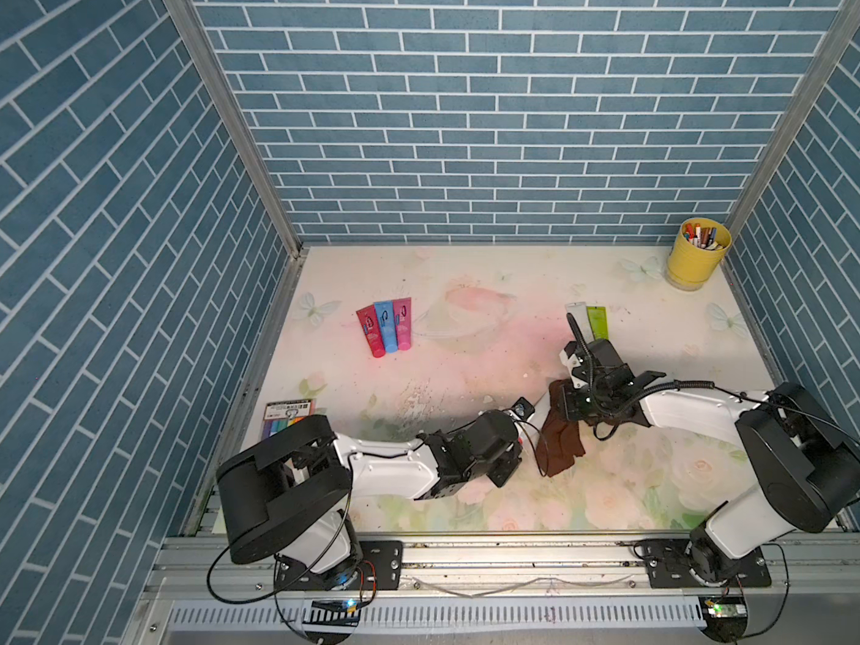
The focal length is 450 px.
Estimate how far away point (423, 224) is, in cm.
121.6
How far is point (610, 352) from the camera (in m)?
0.749
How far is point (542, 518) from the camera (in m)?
0.804
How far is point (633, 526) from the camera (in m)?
0.797
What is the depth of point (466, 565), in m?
0.768
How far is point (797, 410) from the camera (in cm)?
48.7
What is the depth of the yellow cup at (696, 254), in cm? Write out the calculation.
Opposite edges: (671, 246), (720, 262)
True size ≈ 11.7 cm
Size in the image = sqrt((720 - 671)^2 + (262 - 246)^2) = 52 px
Distance from the camera = focal length * true size / size in the image = 450 * 11.7 / 52 = 101.2 cm
